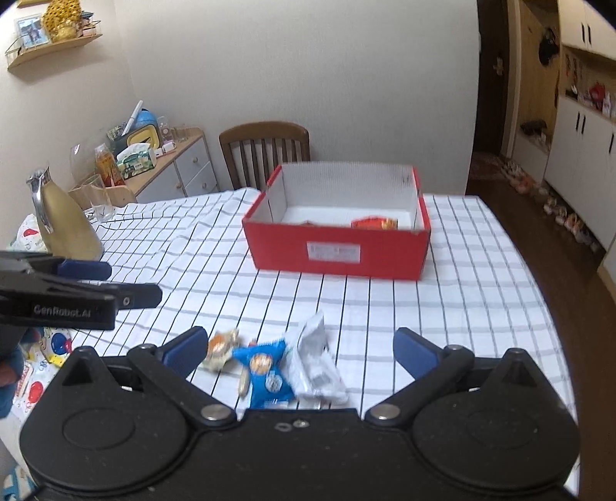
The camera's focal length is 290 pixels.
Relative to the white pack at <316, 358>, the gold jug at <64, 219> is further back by one hundred forty-two millimetres.
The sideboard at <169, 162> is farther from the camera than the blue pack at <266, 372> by six hundred sixty-six millimetres.
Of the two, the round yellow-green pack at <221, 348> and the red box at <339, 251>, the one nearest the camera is the round yellow-green pack.
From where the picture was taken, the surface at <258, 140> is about one thousand two hundred twenty-seven millimetres away.
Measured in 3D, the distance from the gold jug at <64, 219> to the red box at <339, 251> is six hundred eleven millimetres.
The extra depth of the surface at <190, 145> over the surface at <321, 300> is six hundred eighty-three millimetres.
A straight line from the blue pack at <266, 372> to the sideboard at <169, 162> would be nine hundred sixty-seven millimetres long.
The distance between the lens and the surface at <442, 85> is nine hundred forty-five millimetres.
